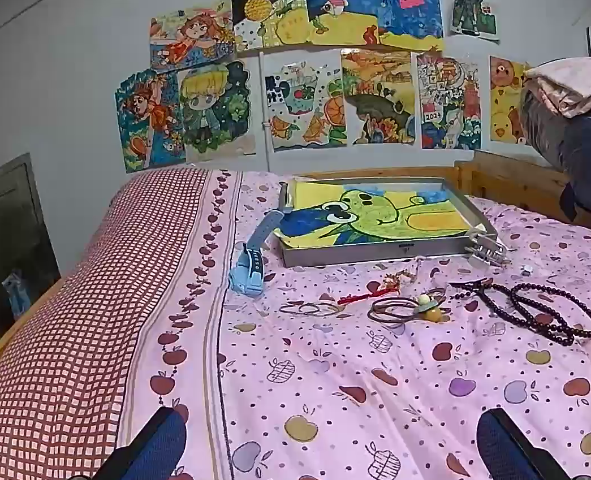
distance from camera to point (x=348, y=159)? A rough figure will do. Answer in a sentence.
Answer:
The range from the camera to point (x=348, y=159) is 124 cm.
distance from camera to point (x=553, y=340)? A rough figure will do. Answer in a sentence.
Answer:
The range from the camera to point (x=553, y=340) is 21 cm.
distance from camera to point (x=536, y=420)? A rough figure will do. Answer in a sentence.
Answer:
The range from the camera to point (x=536, y=420) is 15 cm.
distance from camera to point (x=382, y=41)? A rough figure will do. Answer in a sentence.
Answer:
The range from the camera to point (x=382, y=41) is 110 cm.
distance from camera to point (x=453, y=172)? A rough figure will do. Answer in a sentence.
Answer:
The range from the camera to point (x=453, y=172) is 119 cm.
distance from camera to point (x=379, y=43)? A rough figure will do. Answer in a sentence.
Answer:
The range from the camera to point (x=379, y=43) is 110 cm.
Under 30 cm from the camera, point (x=471, y=250)? Answer yes or no.
Answer:
No
